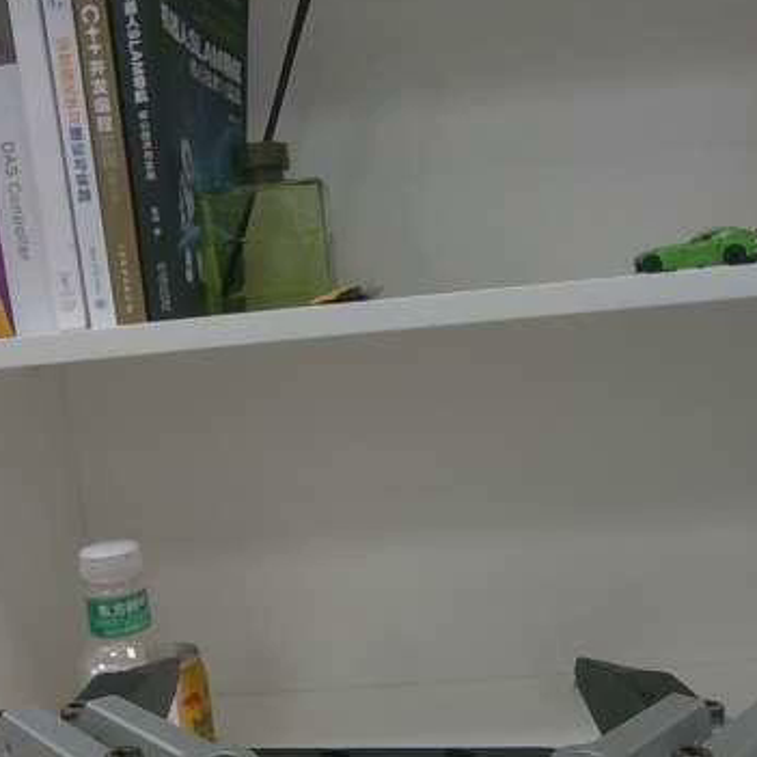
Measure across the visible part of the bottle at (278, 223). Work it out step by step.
True size ~ 8.8 cm
Edges: (203, 231), (326, 219)
Apparent size = sqrt((326 - 203)**2 + (231 - 219)**2) = 124 px
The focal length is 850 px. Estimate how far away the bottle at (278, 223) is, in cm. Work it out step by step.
Depth = focal length * true size / apparent size = 850 * 8.8 / 124 = 60.3 cm
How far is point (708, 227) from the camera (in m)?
0.695
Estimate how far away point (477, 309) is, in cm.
48.6
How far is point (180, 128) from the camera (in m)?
0.562
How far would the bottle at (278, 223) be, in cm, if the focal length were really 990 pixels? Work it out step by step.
Depth = focal length * true size / apparent size = 990 * 8.8 / 124 = 70.3 cm
